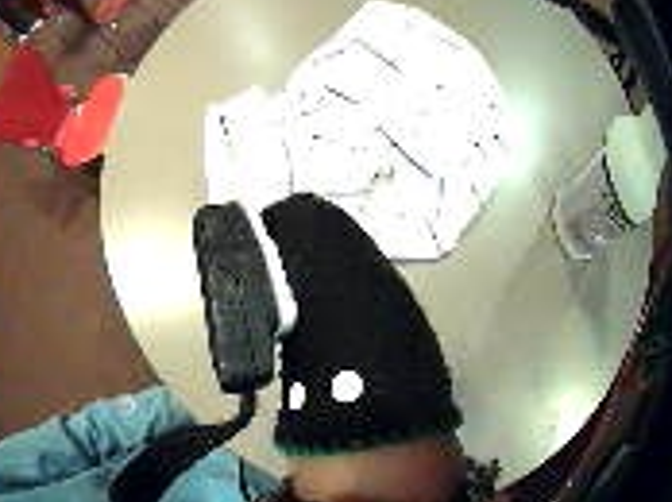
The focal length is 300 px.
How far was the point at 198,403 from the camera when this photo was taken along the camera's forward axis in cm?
27.9

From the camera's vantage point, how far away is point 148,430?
380 millimetres

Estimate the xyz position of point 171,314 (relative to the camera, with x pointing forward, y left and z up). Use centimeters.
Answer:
(30.5, 17.8, -7.8)

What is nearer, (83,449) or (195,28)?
(83,449)

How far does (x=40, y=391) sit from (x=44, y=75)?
1.65m

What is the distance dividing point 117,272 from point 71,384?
1.30 meters

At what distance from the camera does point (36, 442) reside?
25.8 cm

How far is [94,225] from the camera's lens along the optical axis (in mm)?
1184

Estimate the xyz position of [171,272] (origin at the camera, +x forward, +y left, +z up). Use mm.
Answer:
(319, 188, -29)

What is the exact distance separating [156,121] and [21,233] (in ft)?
6.19

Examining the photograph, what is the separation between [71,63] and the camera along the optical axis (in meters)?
1.60

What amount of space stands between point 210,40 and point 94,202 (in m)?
1.33

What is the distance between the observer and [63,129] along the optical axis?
2.785ft

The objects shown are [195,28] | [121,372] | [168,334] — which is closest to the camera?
[168,334]

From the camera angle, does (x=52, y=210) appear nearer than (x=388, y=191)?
No

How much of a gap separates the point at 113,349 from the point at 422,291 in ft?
4.31

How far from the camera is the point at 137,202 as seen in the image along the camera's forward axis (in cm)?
34.6

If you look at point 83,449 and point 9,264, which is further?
point 9,264

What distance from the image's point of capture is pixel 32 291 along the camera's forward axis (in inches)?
43.12

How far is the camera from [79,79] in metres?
1.52

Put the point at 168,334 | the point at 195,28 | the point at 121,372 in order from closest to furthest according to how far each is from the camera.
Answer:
the point at 168,334, the point at 195,28, the point at 121,372

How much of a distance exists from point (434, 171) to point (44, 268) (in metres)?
1.88

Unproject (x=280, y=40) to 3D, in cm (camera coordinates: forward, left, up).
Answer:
(41.1, 5.7, 32.8)
